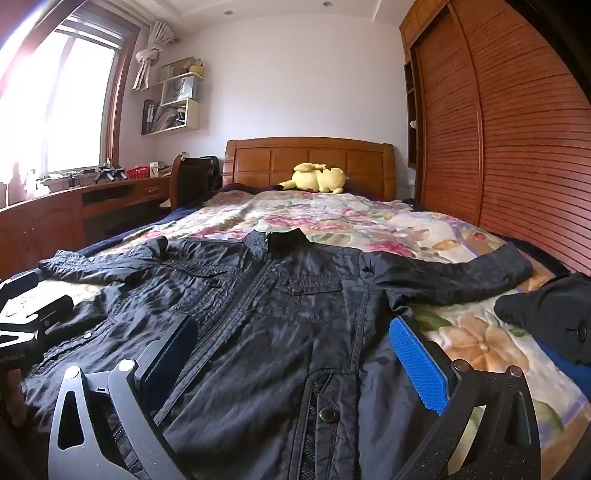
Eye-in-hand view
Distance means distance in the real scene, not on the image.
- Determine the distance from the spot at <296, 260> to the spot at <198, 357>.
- I get 13.0 inches.
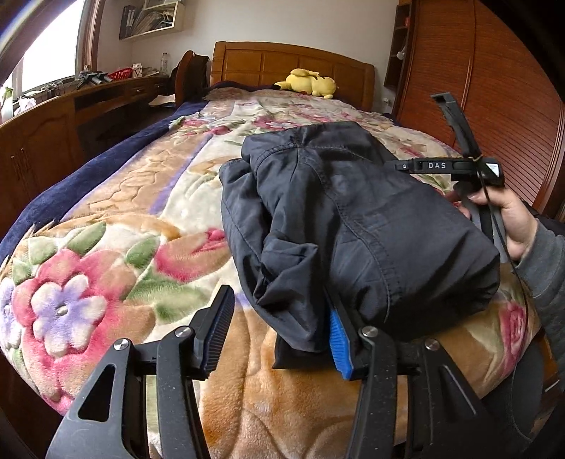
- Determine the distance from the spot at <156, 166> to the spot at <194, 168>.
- I get 3.2 inches.
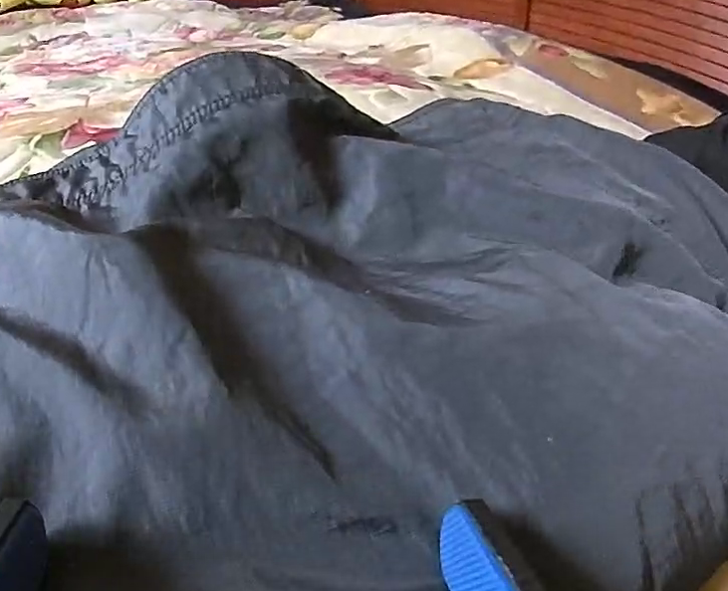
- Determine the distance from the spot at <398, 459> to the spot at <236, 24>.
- I get 53.9 inches.
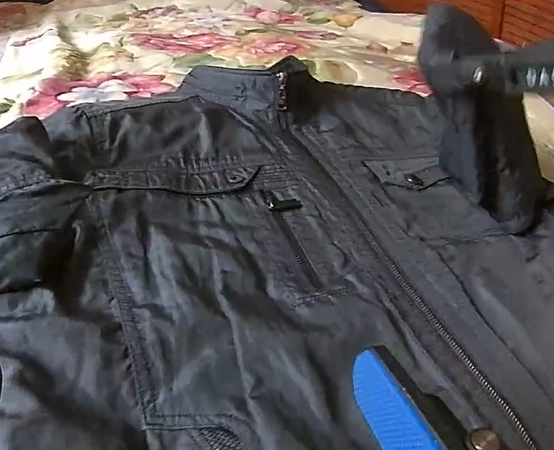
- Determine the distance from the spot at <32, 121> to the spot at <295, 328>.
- I get 10.6 inches.
